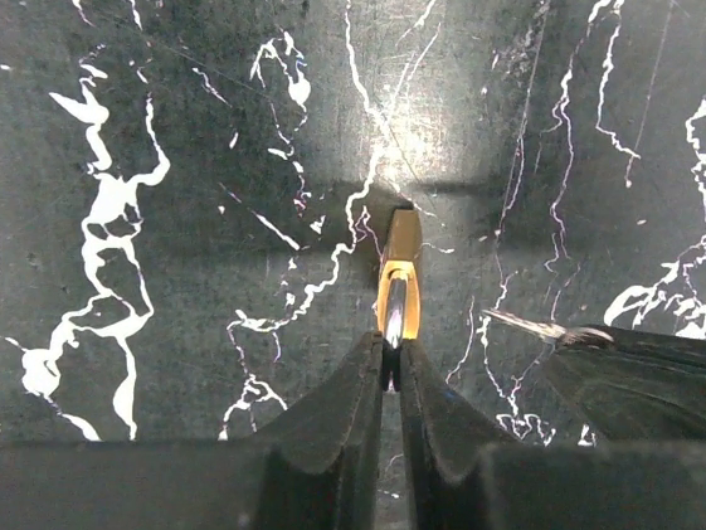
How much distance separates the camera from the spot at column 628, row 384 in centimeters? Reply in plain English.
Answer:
Maybe 11.6 centimeters.
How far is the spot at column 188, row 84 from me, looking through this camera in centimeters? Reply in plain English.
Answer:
The camera is 15.1 centimeters from the spot at column 188, row 84.
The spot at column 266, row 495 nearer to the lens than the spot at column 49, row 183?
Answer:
yes
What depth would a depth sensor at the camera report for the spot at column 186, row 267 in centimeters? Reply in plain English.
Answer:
Roughly 17.8 centimeters from the viewpoint.
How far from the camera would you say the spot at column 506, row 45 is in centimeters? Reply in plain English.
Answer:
15.3 centimeters.
